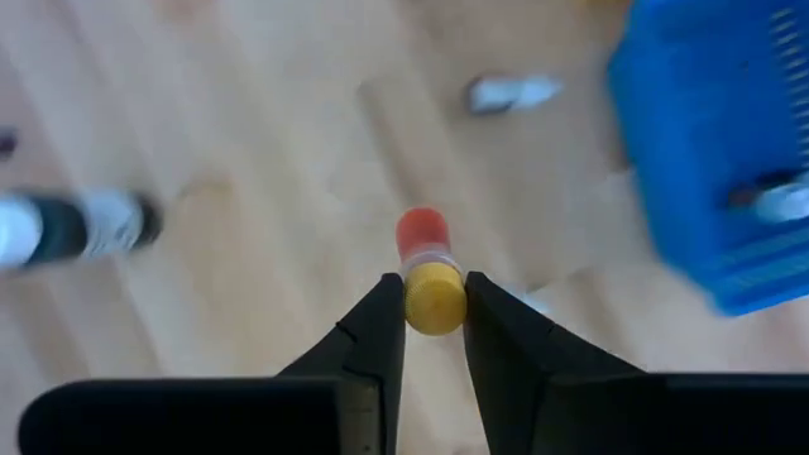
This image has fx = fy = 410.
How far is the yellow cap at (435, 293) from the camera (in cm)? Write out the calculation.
Physical size ≈ 1.7 cm
Endpoints: (435, 263), (435, 335)
Apparent size = 335 - 263 = 72 px
Depth = focal length · physical size / apparent size = 410 · 1.7 / 72 = 9.7 cm
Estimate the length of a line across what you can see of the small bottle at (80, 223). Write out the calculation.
Physical size ≈ 2.9 cm
Endpoints: (80, 196), (81, 258)
Apparent size = √((81 - 80)² + (258 - 196)²) = 62 px
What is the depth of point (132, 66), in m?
0.24
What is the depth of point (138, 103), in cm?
24.3
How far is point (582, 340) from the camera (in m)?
0.07
